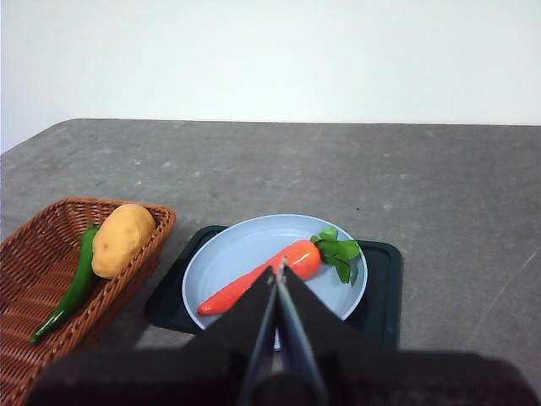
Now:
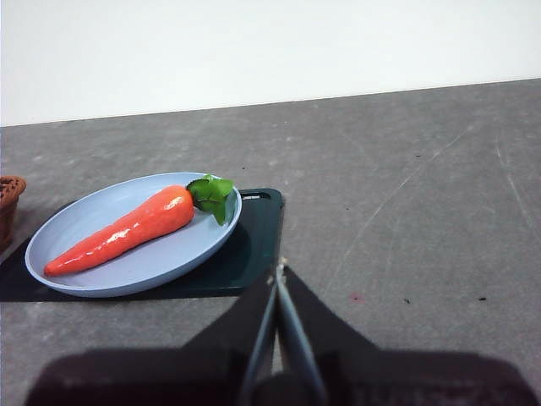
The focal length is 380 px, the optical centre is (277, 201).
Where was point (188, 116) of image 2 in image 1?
[298, 130]
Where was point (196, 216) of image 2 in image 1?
[320, 267]
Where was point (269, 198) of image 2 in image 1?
[388, 256]
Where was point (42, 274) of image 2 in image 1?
[196, 314]
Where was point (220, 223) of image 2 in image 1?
[342, 280]
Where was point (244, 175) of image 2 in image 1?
[359, 218]
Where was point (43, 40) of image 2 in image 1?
[173, 47]
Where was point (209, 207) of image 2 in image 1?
[332, 261]
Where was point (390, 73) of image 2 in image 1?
[518, 105]
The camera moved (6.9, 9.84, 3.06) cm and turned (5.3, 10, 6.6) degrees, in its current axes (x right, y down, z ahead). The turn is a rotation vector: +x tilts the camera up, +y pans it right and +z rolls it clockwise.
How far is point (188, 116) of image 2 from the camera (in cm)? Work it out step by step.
In image 1: (298, 130)
Lens distortion: small
Corrected for the turn = (298, 130) rotated by (-5.3, -10, -6.6) degrees = (225, 167)
Parallax in y = 167 - 116 = 51 px
Pixels from centre = 167 - 201 = -34 px
Depth = (focal length * move down - pixels from centre * move ahead) / parallax = (380 * 9.84 - (-34) * 3.06) / 51 = (3739.2 - (-104.04)) / 51 = 3843.24 / 51 = 75.4 cm
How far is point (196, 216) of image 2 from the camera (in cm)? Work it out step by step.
In image 1: (320, 267)
Lens distortion: small
Corrected for the turn = (320, 267) rotated by (-5.3, -10, -6.6) degrees = (263, 302)
Parallax in y = 302 - 216 = 86 px
Pixels from centre = 302 - 201 = 101 px
Depth = (focal length * move down - pixels from centre * move ahead) / parallax = (380 * 9.84 - 101 * 3.06) / 86 = (3739.2 - 309.06) / 86 = 3430.14 / 86 = 39.9 cm
